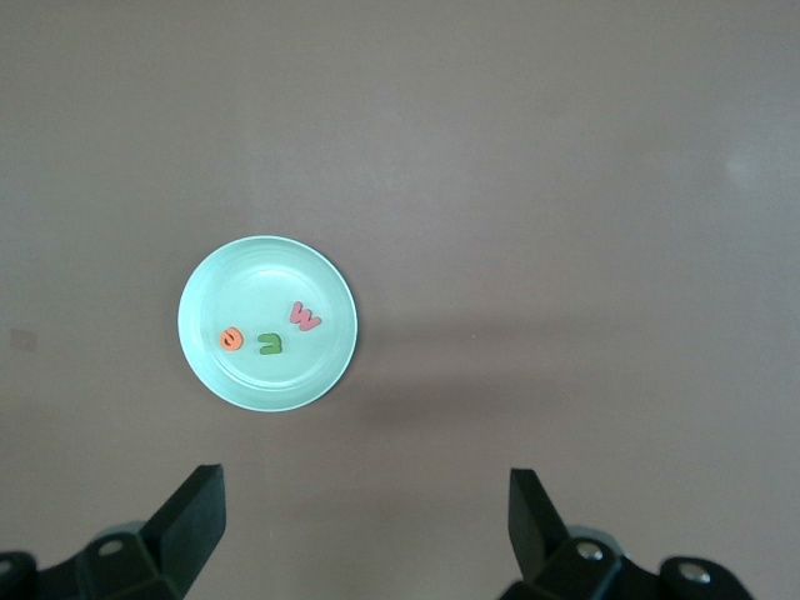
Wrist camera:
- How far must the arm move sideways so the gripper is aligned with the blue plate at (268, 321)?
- Left: 140 mm.
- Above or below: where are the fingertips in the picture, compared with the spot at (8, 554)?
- Above.
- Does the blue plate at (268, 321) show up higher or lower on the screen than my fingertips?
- Higher.
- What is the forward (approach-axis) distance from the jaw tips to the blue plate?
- 394 mm.
